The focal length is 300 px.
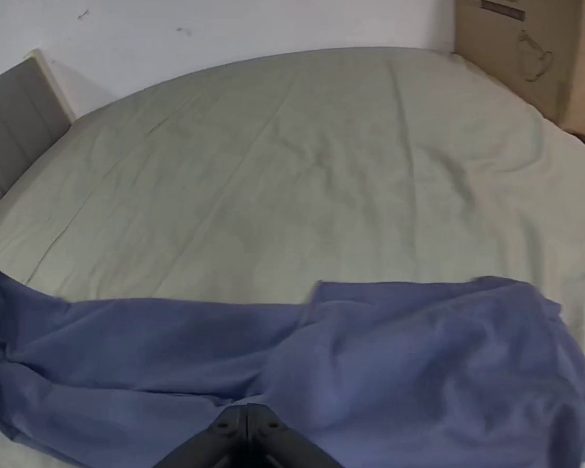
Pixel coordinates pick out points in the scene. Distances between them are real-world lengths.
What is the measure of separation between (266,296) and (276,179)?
0.168 meters

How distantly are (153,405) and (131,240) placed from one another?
21.7 centimetres

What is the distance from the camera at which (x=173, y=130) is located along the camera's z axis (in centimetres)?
54.5

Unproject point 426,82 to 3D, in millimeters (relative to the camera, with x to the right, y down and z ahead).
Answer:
(305, -343, 582)

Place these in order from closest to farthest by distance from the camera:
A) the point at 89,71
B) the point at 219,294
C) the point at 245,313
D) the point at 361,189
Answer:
the point at 245,313, the point at 219,294, the point at 361,189, the point at 89,71

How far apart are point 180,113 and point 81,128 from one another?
51.3cm

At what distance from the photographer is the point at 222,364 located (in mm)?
192

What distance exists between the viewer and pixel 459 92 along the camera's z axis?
1.771 feet

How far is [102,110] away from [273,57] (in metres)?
0.648

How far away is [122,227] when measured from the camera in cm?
34.4

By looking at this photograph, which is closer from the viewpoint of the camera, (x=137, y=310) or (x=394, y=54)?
(x=137, y=310)

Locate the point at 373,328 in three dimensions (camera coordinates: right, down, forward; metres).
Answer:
(0.057, 0.063, 0.194)

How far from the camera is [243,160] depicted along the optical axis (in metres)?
0.407

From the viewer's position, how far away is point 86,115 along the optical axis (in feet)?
3.174

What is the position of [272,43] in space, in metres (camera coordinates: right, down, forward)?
(-0.043, -0.668, 0.912)

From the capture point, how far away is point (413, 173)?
1.126 ft

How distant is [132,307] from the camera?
230mm

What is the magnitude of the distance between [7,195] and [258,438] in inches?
39.44

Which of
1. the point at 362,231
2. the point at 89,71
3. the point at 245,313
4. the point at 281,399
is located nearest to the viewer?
the point at 281,399

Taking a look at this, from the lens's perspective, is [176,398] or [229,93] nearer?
[176,398]

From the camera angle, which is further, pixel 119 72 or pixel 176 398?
pixel 119 72

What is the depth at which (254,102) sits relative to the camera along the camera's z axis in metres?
0.572

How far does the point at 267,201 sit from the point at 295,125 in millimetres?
196
